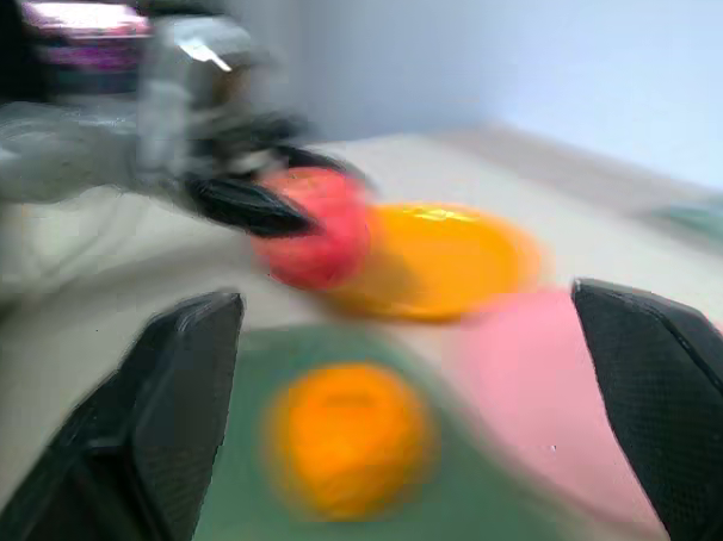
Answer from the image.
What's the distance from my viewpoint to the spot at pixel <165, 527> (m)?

0.062 m

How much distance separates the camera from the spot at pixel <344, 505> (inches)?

8.3 in

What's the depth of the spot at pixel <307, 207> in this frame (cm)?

27.4 cm

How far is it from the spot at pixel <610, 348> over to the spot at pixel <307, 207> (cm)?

20.8 cm

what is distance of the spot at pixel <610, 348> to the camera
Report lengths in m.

0.087 m

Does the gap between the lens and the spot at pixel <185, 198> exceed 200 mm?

yes

